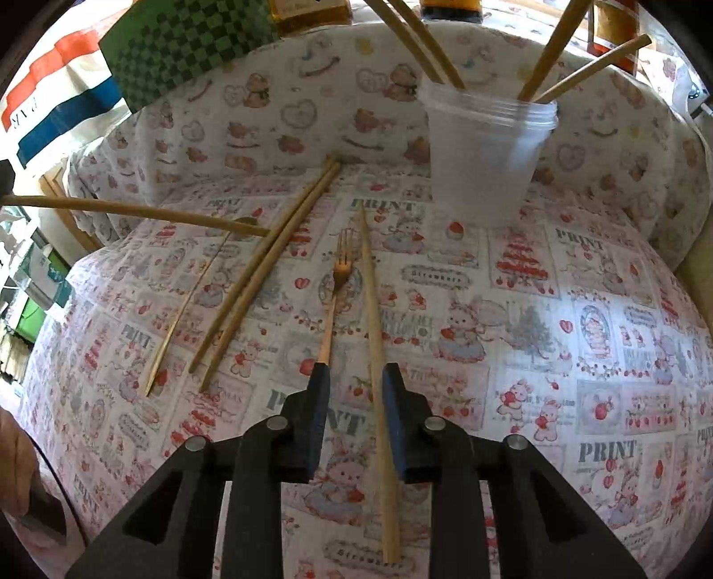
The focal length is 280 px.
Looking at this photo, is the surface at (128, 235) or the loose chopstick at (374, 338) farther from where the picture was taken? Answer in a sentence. That would be the surface at (128, 235).
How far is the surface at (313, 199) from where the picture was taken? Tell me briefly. Roughly 226 millimetres.
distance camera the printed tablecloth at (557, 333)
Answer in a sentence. It's 133 millimetres away.
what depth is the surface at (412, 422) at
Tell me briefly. 79 millimetres.
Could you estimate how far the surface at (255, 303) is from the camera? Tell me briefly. 176 millimetres or so.
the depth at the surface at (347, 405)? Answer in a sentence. The camera is 132 millimetres from the surface at (347, 405).
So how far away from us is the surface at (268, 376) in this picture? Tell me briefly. Somewhere near 146 millimetres.
